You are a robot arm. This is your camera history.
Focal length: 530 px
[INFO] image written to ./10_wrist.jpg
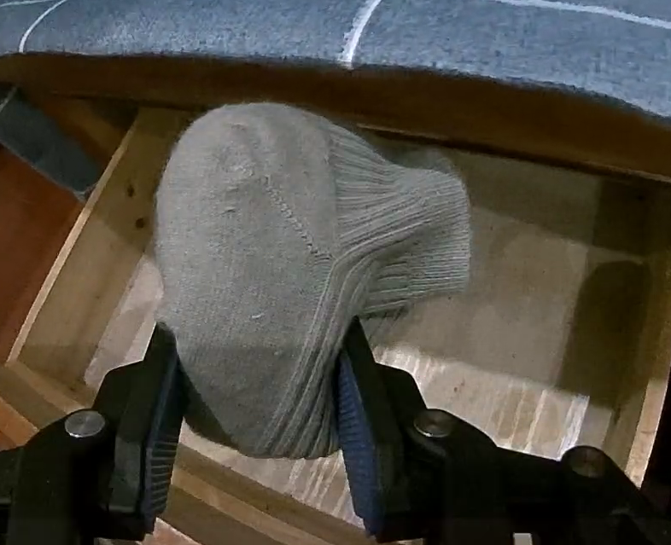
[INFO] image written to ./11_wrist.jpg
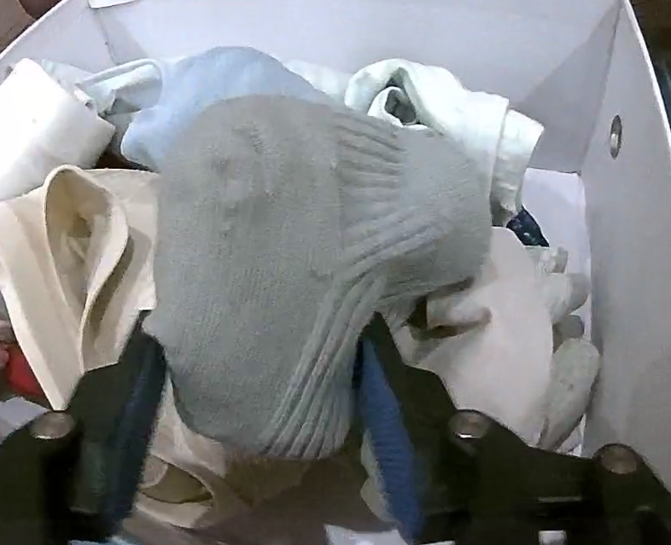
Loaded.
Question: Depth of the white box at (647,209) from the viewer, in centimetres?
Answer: 15.1 centimetres

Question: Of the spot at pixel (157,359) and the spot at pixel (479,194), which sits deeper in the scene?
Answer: the spot at pixel (479,194)

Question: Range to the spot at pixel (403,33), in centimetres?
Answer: 23.0 centimetres

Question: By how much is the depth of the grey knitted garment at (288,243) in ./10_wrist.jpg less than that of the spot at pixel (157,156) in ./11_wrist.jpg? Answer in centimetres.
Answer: 5.4 centimetres

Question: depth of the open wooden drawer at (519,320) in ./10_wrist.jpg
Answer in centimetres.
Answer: 30.0 centimetres

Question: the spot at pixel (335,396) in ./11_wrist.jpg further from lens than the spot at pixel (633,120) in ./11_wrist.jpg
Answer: nope

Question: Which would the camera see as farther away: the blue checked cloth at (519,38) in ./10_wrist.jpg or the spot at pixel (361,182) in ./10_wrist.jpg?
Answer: the spot at pixel (361,182) in ./10_wrist.jpg

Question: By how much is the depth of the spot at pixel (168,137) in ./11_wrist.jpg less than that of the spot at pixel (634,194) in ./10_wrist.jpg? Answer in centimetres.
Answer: 14.7 centimetres

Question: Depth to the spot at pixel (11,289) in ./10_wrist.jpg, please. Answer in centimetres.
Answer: 79.2 centimetres

